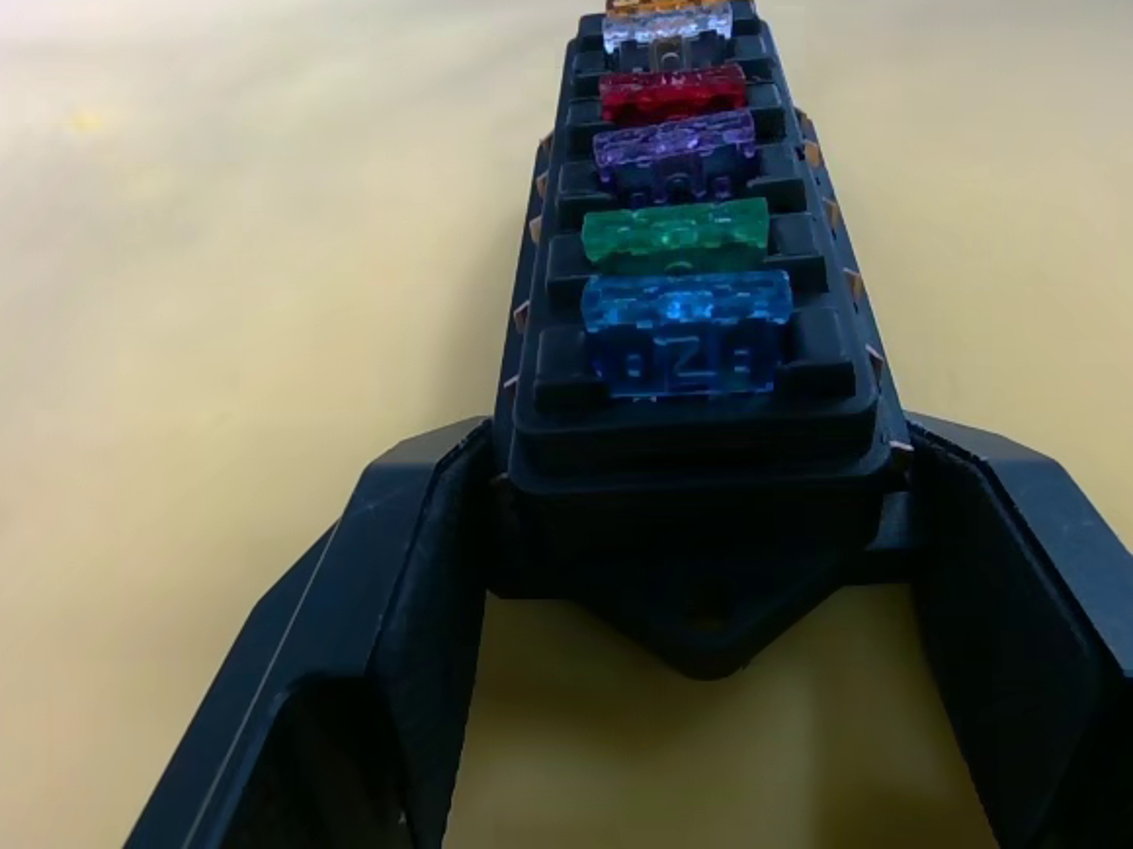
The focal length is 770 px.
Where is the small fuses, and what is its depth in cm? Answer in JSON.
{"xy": [676, 225], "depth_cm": 9.6}
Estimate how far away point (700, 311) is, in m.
0.079
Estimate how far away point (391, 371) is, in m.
0.127
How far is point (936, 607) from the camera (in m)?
0.079
